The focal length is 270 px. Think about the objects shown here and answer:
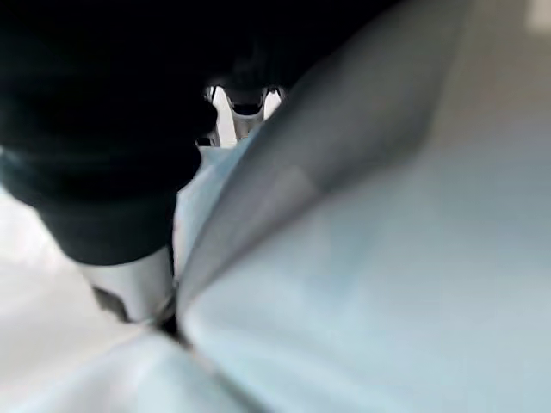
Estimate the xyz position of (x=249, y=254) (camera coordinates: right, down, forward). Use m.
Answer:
(-0.004, 0.010, 0.077)

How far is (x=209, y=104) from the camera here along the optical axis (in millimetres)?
70

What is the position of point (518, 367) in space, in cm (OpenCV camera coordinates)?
(4.7, 2.7, 4.9)

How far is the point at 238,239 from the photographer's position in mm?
87

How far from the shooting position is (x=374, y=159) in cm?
6.4

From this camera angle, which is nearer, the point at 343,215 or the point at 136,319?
the point at 343,215

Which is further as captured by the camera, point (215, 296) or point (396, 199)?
point (215, 296)

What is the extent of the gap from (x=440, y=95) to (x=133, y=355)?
4.73 inches

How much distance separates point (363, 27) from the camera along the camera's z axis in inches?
3.14

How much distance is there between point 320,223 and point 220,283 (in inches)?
1.51

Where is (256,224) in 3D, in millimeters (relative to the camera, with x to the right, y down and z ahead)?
(-2, 2, 83)

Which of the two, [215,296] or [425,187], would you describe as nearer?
[425,187]

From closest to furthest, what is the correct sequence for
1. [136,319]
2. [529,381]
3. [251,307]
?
[529,381] → [251,307] → [136,319]

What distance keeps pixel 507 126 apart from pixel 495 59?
25mm

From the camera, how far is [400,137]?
6.3cm

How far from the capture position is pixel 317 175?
0.071 metres

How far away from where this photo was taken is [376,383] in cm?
6.1

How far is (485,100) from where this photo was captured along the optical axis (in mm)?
65

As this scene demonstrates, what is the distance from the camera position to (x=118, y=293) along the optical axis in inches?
3.37

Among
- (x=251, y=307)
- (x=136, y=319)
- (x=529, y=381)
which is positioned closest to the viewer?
(x=529, y=381)

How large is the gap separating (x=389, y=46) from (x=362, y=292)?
65 millimetres

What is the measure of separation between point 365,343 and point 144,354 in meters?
0.077

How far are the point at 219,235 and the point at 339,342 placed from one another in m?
0.050
